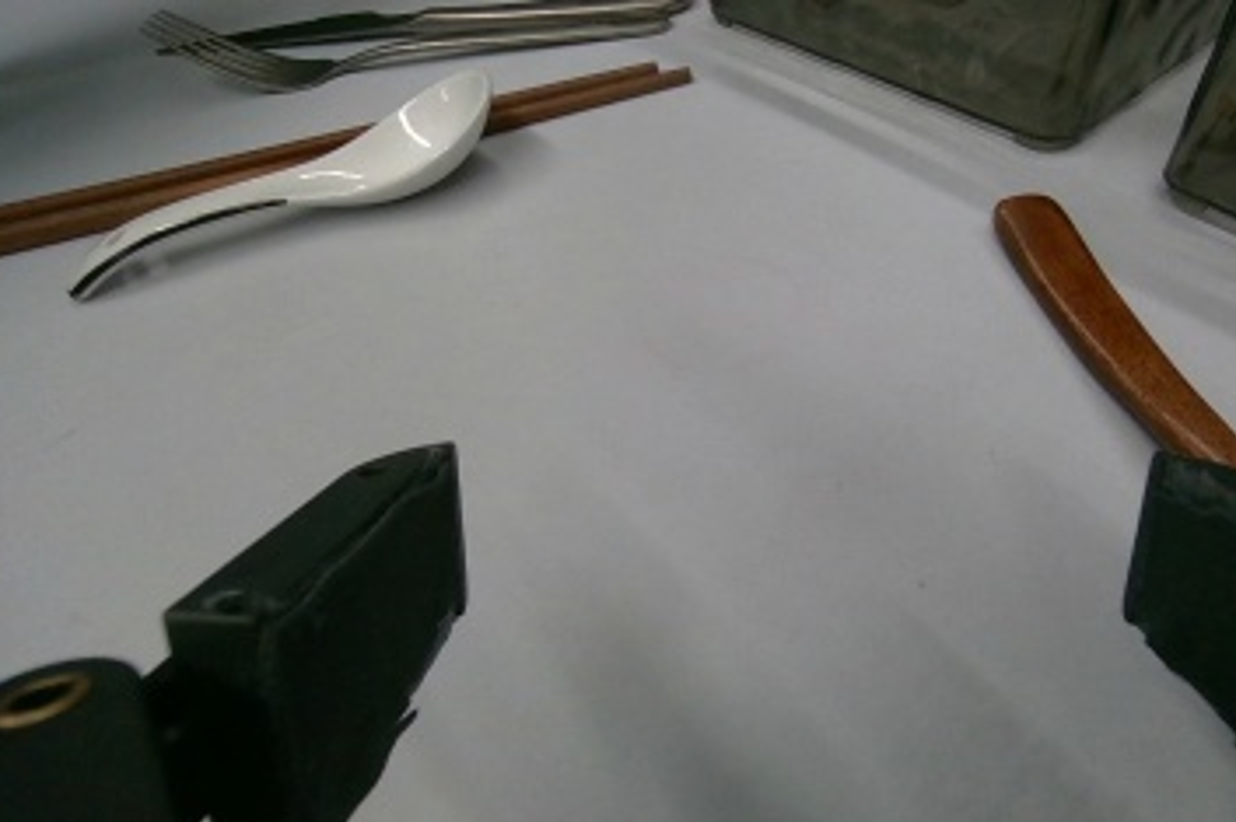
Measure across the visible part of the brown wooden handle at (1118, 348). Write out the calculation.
Real size ≈ 1.4 cm
Edges: (1092, 369), (1145, 329)
Apparent size = √((1145 - 1092)² + (369 - 329)²) = 66 px
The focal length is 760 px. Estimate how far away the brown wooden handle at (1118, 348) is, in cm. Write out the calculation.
Distance from the camera = focal length · real size / apparent size = 760 · 1.4 / 66 = 16.1 cm
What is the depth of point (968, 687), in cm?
12.1
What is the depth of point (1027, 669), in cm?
12.2
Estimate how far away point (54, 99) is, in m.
0.308
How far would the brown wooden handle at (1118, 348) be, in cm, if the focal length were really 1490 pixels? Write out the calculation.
Distance from the camera = focal length · real size / apparent size = 1490 · 1.4 / 66 = 31.6 cm
